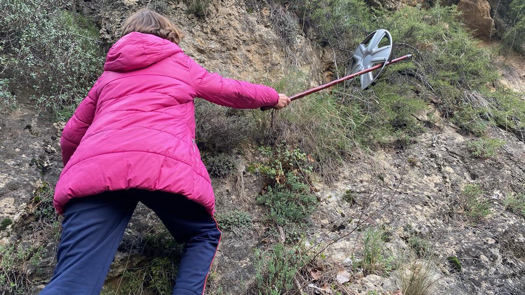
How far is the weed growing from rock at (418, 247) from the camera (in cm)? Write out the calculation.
Edge pixels: (411, 235), (426, 255)
True size ~ 22.4 cm
Size in pixels = sqrt((426 - 411)**2 + (255 - 235)**2) = 25 px
Focal length ~ 310 px
Depth = focal length * true size / size in pixels = 310 * 22.4 / 25 = 277.8 cm
